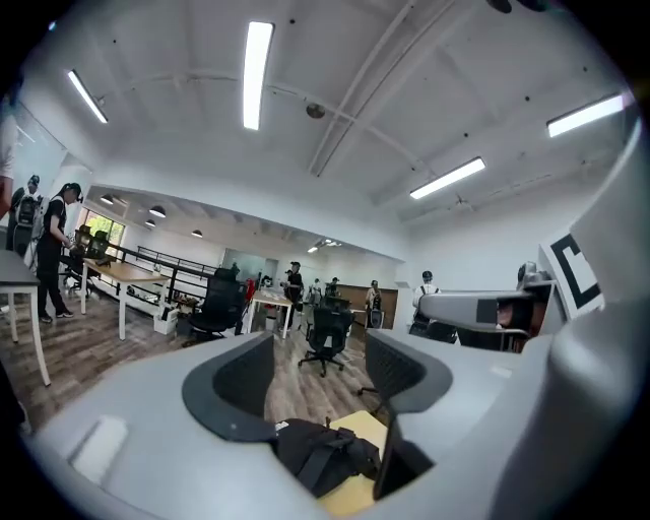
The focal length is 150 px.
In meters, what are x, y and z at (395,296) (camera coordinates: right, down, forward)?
(2.169, 1.139, 4.118)

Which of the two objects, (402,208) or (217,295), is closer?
(217,295)

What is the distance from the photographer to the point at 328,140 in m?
2.276

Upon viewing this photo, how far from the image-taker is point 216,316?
1.904m

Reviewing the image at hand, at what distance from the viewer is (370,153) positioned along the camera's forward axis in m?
2.346

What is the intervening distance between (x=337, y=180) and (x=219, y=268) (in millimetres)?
2969

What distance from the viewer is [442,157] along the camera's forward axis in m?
1.889

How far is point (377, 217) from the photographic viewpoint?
11.636 ft

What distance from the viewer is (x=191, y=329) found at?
1.824 meters

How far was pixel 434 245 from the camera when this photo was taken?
124.72 inches

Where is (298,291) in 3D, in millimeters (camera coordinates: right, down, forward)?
(-575, 874, 3732)

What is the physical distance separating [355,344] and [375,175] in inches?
147.41

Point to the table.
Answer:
[361,427]

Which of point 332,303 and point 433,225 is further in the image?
point 433,225

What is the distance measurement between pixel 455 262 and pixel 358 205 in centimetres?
250.8

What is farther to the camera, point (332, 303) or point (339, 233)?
point (339, 233)

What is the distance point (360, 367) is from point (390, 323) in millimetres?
2343

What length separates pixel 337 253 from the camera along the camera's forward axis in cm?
589.4

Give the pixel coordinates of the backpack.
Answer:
(320, 452)
